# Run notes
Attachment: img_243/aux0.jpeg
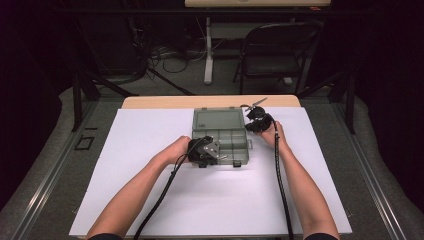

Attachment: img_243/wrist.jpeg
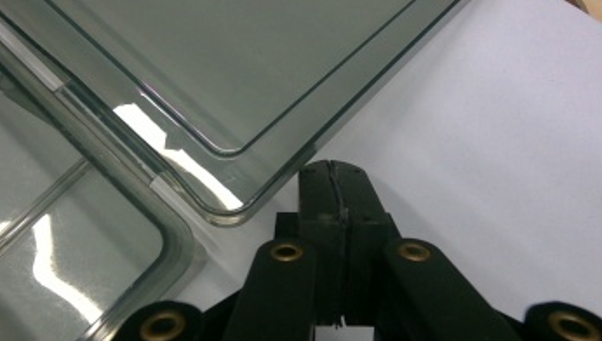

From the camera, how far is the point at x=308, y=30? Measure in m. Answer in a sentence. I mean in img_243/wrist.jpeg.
I'd say 0.127 m.
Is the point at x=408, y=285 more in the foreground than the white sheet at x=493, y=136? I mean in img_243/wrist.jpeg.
yes
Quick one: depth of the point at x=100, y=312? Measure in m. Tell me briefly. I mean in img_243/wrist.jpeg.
0.102 m.
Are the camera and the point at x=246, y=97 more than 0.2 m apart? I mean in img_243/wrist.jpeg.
no
